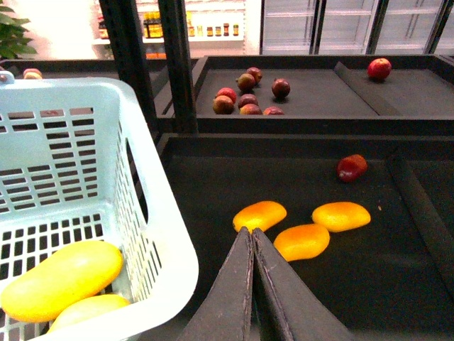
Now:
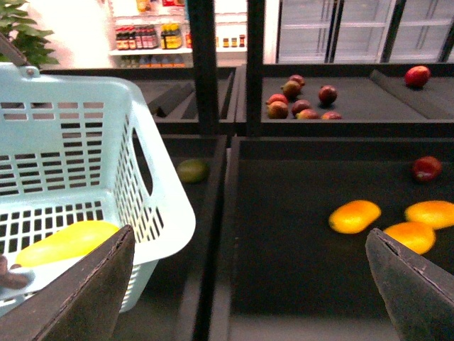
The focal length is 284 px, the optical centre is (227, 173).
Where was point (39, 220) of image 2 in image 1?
[32, 240]
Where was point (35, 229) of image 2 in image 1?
[29, 250]
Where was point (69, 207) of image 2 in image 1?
[66, 222]
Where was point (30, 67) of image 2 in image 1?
[3, 71]
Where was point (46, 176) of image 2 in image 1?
[37, 191]
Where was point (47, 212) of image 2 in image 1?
[41, 229]
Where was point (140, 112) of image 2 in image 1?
[132, 119]
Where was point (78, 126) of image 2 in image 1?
[66, 135]
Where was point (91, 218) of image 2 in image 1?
[90, 234]
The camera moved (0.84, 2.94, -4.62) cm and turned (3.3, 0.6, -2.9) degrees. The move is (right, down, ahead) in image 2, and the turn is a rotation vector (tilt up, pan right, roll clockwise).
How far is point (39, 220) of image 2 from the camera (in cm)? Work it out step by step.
Same point in image 1: (32, 240)
Lens distortion: small
Corrected for the turn = (32, 240) rotated by (-3.3, -0.6, 2.9) degrees = (21, 248)
Disparity in y = 248 - 220 = 28 px
Pixels from centre = 248 - 173 = 75 px
Depth = (focal length * move down - pixels from centre * move ahead) / disparity = (284 * 2.94 - 75 * (-4.62)) / 28 = (834.96 - (-346.5)) / 28 = 1181.46 / 28 = 42.2 cm
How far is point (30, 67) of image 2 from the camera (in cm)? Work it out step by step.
Same point in image 1: (3, 71)
Lens distortion: small
Corrected for the turn = (3, 71) rotated by (-3.3, -0.6, 2.9) degrees = (8, 77)
Disparity in x = 8 - 30 = -22 px
Pixels from centre = 8 - 227 = -219 px
Depth = (focal length * move right - pixels from centre * move ahead) / disparity = (284 * 0.84 - (-219) * (-4.62)) / (-22) = (238.56 - 1011.78) / (-22) = -773.22 / (-22) = 35.1 cm
